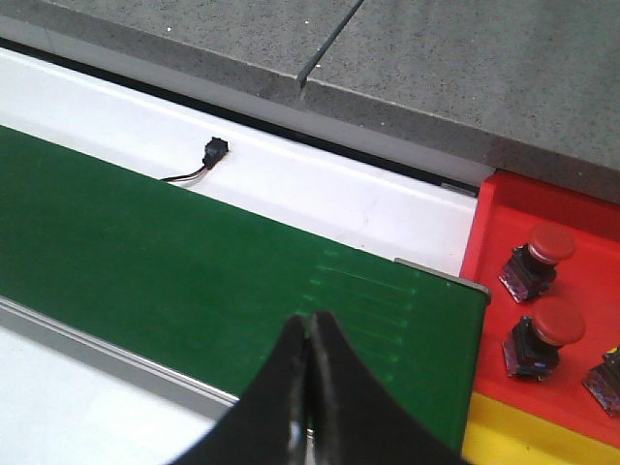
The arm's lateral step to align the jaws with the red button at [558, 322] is 177 mm right.
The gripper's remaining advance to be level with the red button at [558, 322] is 203 mm.
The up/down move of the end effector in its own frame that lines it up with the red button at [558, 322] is 119 mm down.
